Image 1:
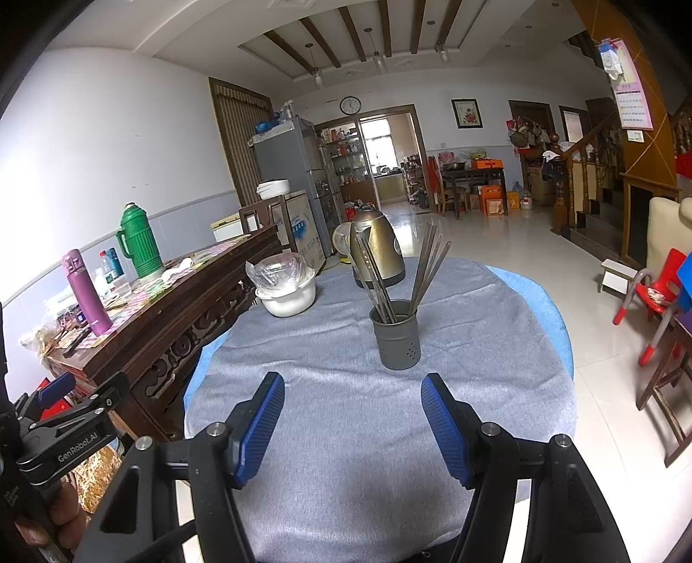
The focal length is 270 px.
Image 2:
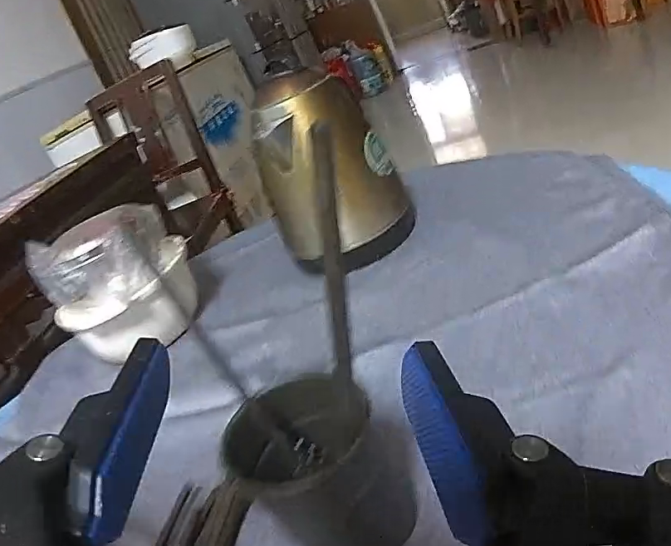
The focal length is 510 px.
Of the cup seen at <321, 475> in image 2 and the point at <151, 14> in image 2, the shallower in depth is the cup seen at <321, 475> in image 2.
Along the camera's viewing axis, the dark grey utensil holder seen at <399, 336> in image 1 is 1.4 ft out.
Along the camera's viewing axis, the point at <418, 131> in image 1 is 12.3 ft out.
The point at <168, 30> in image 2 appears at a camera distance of 6.9 ft.
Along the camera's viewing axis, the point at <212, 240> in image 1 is 6.7 ft out.
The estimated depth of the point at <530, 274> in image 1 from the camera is 5.8 ft.
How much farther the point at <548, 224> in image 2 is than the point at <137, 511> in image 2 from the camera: 0.4 ft.
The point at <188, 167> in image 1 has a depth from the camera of 5.7 ft.
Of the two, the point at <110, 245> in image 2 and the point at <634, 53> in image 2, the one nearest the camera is the point at <110, 245> in image 2.
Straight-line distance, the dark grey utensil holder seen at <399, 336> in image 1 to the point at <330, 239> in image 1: 9.4 ft.
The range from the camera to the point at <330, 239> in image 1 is 10.3 ft.
